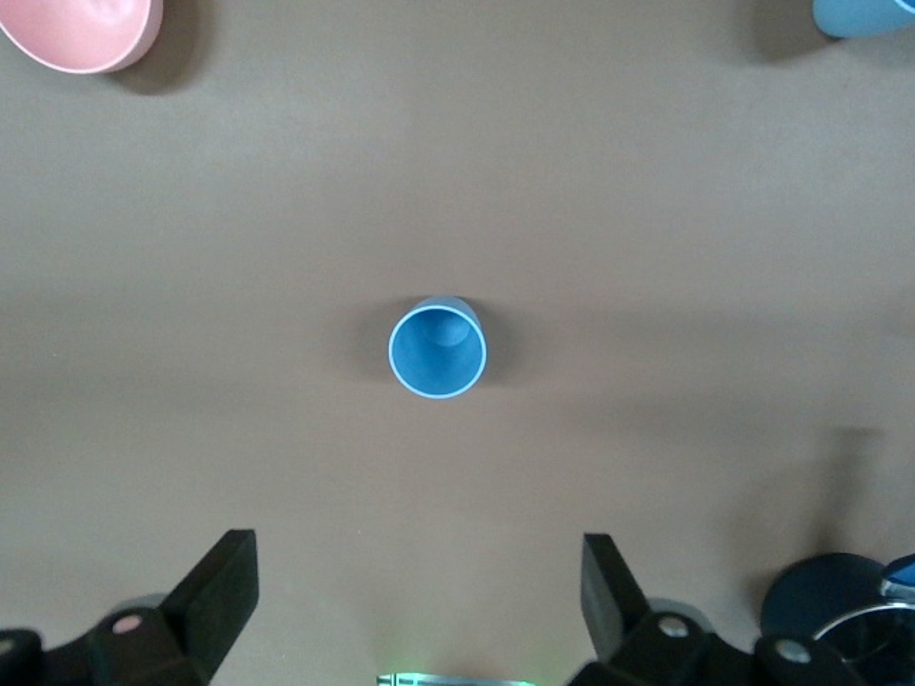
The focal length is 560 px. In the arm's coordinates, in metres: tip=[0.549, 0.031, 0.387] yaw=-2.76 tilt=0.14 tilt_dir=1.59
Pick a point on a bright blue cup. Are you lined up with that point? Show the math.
Bright blue cup: at (436, 349)
Going straight down, the gripper lands at: (465, 307)
Offset right in the image: about -0.028 m
Offset up in the image: about -0.040 m
Image right, in the arm's axes = (cos(yaw), sin(yaw)) = (cos(-2.76), sin(-2.76)) = (-0.928, -0.372)
Image up, in the arm's axes = (-sin(yaw), cos(yaw)) = (0.372, -0.928)
Move = offset right * image right + offset up * image up = -0.028 * (-0.928, -0.372) + (-0.040) * (0.372, -0.928) = (0.011, 0.048) m
New position = tip + move = (0.549, 0.031) + (0.011, 0.048) = (0.560, 0.079) m
Distance to move = sqrt(0.011^2 + 0.048^2) = 0.049 m
Lined up (within 0.02 m)? 0.049 >= 0.02, so no
